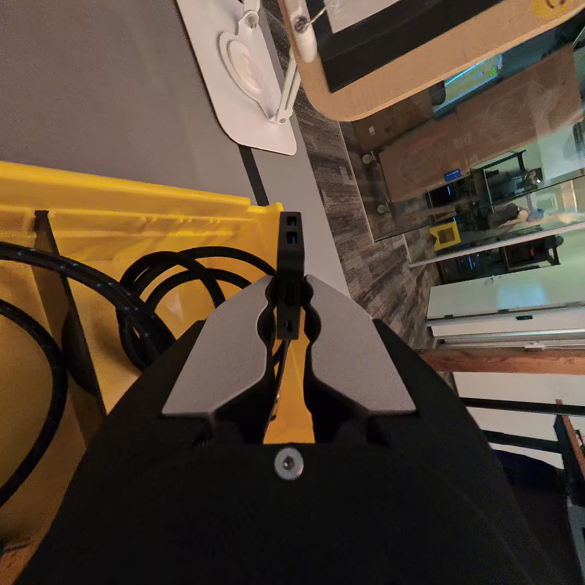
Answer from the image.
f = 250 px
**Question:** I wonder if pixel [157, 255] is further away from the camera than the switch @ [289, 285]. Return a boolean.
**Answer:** true

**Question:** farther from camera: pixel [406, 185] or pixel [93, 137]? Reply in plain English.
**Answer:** I think pixel [406, 185].

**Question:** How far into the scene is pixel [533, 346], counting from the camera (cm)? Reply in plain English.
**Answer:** It's about 209.1 cm away.

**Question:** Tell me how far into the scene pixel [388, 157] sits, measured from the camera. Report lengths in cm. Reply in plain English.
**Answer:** The camera is 260.8 cm from pixel [388, 157].

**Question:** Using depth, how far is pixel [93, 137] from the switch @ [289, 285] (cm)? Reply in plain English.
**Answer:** I get 21.7 cm.

